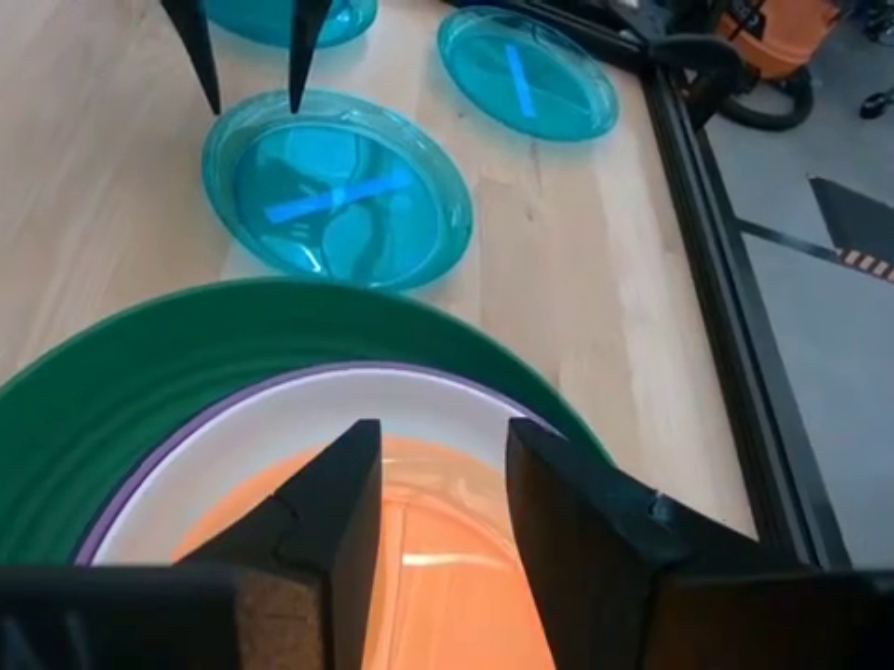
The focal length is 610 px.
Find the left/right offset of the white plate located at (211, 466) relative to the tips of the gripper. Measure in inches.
left 2.5 inches
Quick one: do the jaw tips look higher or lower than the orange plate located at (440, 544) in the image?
higher
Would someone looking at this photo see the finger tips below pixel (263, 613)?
no
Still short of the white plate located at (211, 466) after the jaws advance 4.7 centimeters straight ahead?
yes
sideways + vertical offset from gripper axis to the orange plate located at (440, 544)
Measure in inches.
right 0.4 inches; down 3.2 inches
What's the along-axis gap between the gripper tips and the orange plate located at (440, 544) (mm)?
about 72 millimeters
